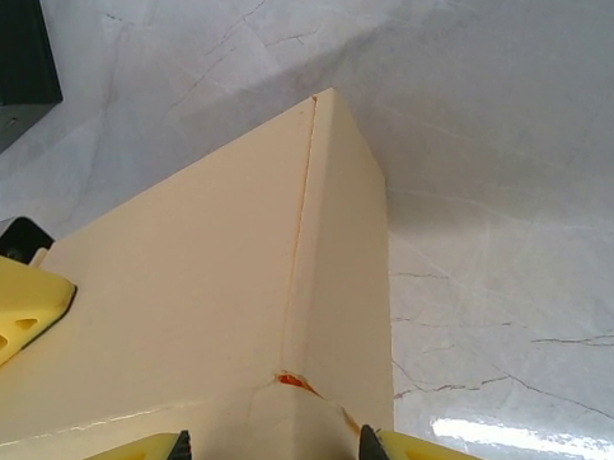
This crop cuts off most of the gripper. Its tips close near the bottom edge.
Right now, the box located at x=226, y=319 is 3.3 centimeters from the gripper tips.
